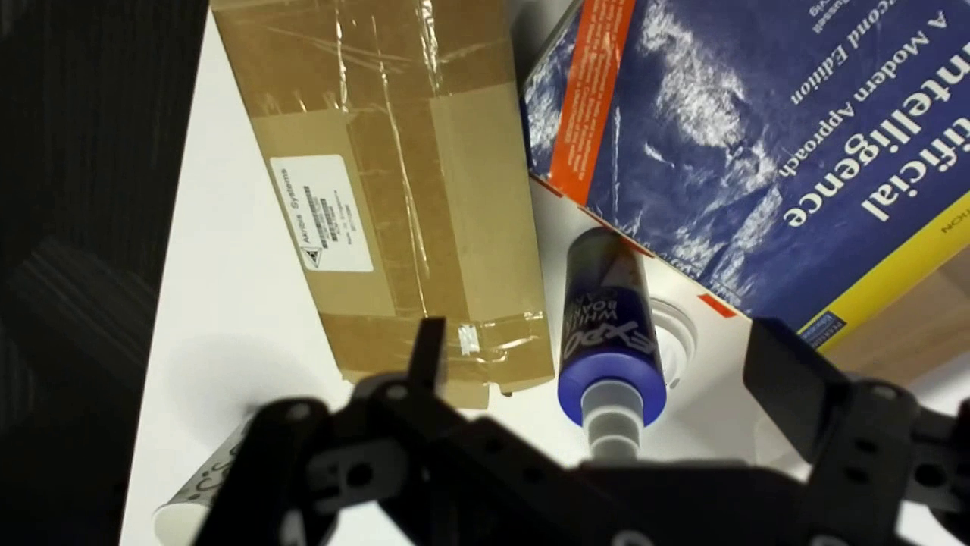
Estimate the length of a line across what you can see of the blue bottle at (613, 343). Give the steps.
Real size ≈ 4.7 cm
Opposite edges: (560, 343), (657, 343)
Size in the image = 657 - 560 = 97 px
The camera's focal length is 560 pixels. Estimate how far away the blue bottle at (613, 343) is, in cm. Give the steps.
Depth = focal length · real size / size in the image = 560 · 4.7 / 97 = 27.1 cm
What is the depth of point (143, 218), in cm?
137.8
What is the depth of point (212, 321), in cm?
45.3
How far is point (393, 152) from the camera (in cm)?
30.2
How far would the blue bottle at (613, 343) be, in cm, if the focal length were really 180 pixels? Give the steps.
Depth = focal length · real size / size in the image = 180 · 4.7 / 97 = 8.7 cm
